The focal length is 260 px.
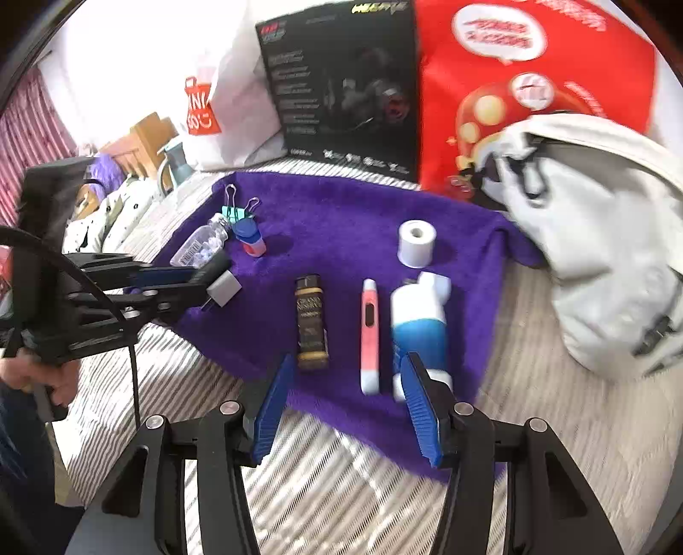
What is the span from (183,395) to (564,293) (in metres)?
0.335

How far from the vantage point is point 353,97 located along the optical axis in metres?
0.240

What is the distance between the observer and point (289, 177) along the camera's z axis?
0.280 meters

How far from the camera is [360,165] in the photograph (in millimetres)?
322

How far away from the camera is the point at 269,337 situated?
0.675ft

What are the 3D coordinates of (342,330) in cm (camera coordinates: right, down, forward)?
(-0.4, 3.1, 20.1)

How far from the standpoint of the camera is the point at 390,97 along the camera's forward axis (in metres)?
0.221

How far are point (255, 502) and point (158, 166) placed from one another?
971 millimetres

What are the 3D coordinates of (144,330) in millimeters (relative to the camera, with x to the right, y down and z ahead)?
(-231, 46, 231)

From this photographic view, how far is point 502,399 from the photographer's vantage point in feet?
0.512

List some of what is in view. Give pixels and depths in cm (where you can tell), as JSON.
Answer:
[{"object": "small white roll", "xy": [417, 243], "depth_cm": 20.1}, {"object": "grey cloth backpack", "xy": [598, 239]}]

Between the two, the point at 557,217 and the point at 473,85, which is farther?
the point at 473,85

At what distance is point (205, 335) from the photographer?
0.209 metres

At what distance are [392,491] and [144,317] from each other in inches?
7.57

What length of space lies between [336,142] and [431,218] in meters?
0.175

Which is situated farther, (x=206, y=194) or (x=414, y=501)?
(x=206, y=194)

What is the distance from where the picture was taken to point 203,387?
0.190 metres

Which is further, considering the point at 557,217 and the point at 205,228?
the point at 205,228
